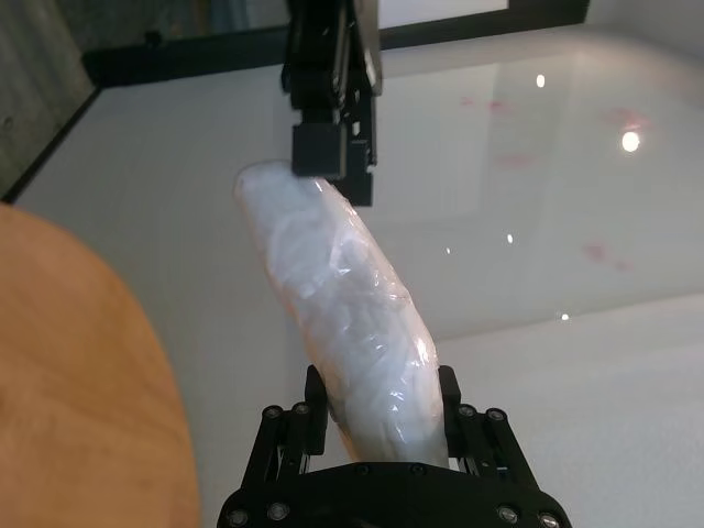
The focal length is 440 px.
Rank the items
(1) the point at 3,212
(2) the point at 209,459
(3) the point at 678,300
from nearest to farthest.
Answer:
1. (1) the point at 3,212
2. (2) the point at 209,459
3. (3) the point at 678,300

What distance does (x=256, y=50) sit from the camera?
2.06 meters

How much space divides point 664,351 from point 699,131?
919 millimetres

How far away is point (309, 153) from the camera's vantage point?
139mm

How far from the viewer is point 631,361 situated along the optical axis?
71.8cm

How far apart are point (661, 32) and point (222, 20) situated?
7.803ft

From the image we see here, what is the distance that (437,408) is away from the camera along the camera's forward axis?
0.449ft

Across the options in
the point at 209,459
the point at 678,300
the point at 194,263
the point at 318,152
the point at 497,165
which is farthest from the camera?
the point at 497,165

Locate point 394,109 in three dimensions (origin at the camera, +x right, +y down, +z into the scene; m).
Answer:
(0.156, -0.579, 1.597)

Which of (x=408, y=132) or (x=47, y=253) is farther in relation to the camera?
(x=408, y=132)

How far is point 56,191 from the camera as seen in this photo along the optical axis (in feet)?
4.58

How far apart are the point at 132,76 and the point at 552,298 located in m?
2.10

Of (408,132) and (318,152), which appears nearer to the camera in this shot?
(318,152)

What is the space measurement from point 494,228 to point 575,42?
1517 mm

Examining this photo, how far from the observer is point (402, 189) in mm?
1186

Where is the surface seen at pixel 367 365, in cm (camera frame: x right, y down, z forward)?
(0.5, 3.1, 13.5)

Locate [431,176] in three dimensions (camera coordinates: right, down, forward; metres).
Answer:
(0.224, -0.253, 1.222)

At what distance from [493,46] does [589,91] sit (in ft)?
2.15

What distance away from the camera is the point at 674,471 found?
58.4 cm

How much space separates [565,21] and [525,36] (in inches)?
9.54

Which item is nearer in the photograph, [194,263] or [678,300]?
[678,300]

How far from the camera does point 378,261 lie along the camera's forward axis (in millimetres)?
148

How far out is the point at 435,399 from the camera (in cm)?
13.7
